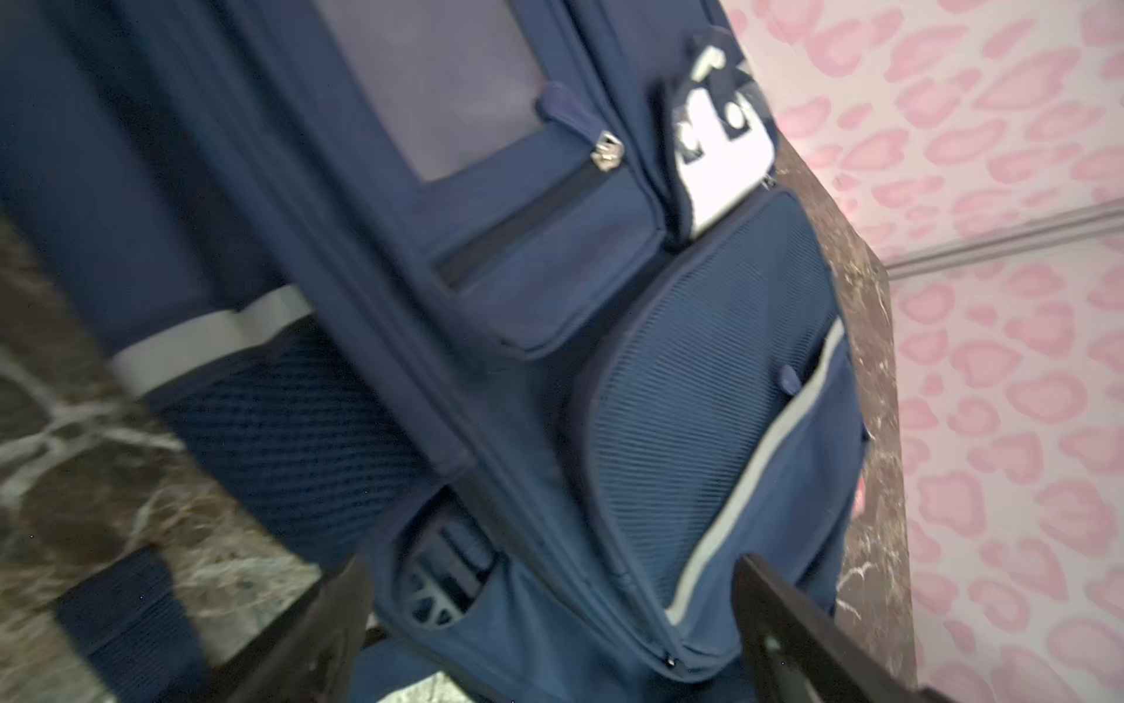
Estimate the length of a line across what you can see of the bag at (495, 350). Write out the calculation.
Real size ≈ 36.4 cm
Endpoints: (107, 350), (849, 350)
Apparent size = 849 - 107 = 742 px
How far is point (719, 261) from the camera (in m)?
0.201
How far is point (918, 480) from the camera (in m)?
0.648
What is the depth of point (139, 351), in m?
0.095
